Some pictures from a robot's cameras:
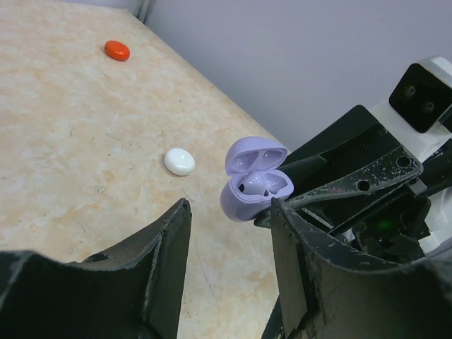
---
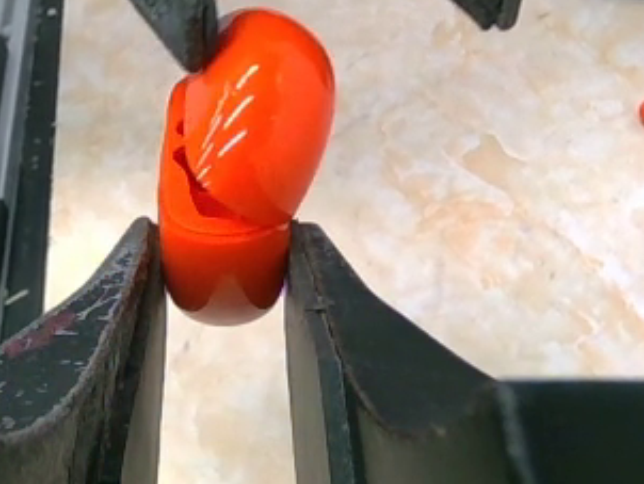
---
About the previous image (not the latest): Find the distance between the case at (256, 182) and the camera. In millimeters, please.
About 156 mm.
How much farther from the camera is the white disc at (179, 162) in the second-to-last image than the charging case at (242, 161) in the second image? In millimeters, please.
307 mm.
